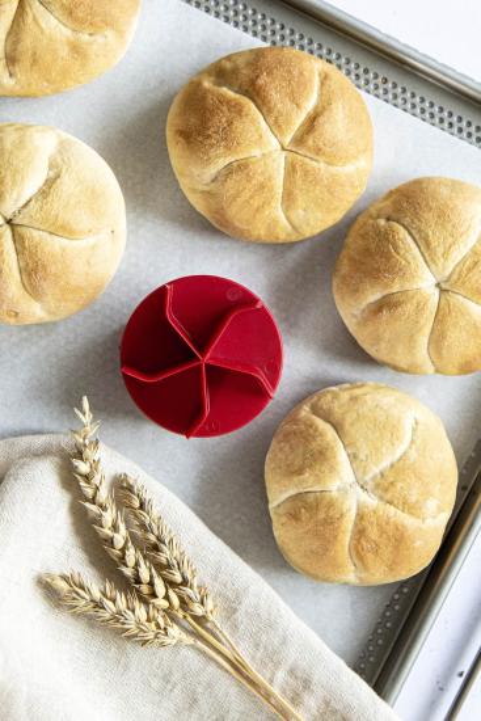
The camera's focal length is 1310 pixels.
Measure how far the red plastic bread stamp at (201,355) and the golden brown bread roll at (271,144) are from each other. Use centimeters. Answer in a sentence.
distance from the red plastic bread stamp at (201,355) to the golden brown bread roll at (271,144) is roughly 10 centimeters
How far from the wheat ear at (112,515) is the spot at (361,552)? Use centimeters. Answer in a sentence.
The distance separating the spot at (361,552) and the wheat ear at (112,515) is roughly 11 centimeters.
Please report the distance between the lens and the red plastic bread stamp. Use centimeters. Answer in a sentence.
In this image, the depth of the red plastic bread stamp is roughly 58 centimeters.
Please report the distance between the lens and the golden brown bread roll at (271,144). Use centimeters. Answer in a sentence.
The range from the camera to the golden brown bread roll at (271,144) is 58 centimeters.
